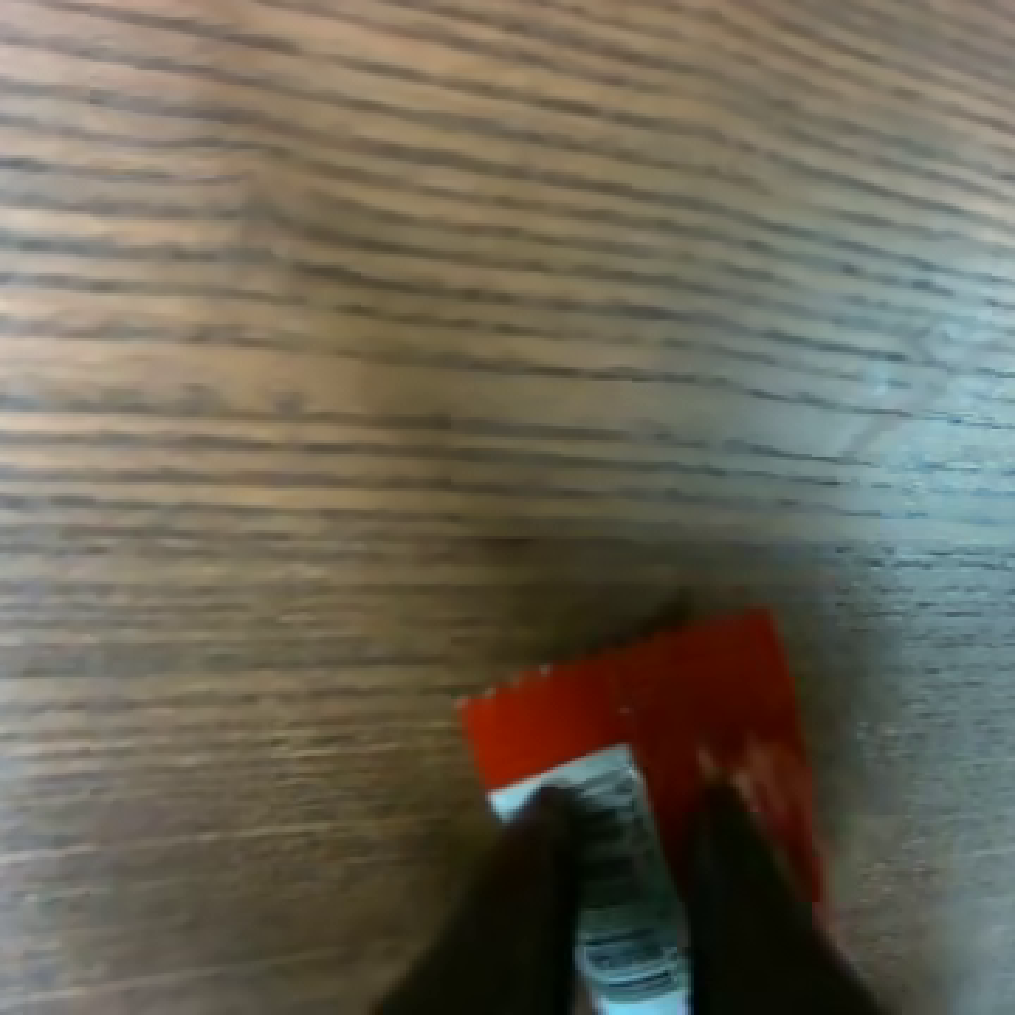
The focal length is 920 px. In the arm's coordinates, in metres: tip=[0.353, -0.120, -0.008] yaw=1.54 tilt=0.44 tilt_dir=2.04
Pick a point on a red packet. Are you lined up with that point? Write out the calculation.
Red packet: pixel (661, 717)
Spot straight below the gripper: (625, 832)
Gap right in the picture: about 0.003 m
Gap up in the picture: about 0.014 m
Picture right, in the arm's axes = (cos(yaw), sin(yaw)) = (cos(1.54), sin(1.54)) = (0.031, 1.000)
Picture up, in the arm's axes = (-sin(yaw), cos(yaw)) = (-1.000, 0.031)
Move = gap right * picture right + gap up * picture up = 0.003 * (0.031, 1.000) + 0.014 * (-1.000, 0.031) = (-0.014, 0.003) m
Goal = tip + move = (0.353, -0.120) + (-0.014, 0.003) = (0.339, -0.117) m
Length of the move = sqrt((-0.014)^2 + 0.003^2) = 0.014 m
Lined up (within 0.02 m)? 0.014 < 0.02, so yes
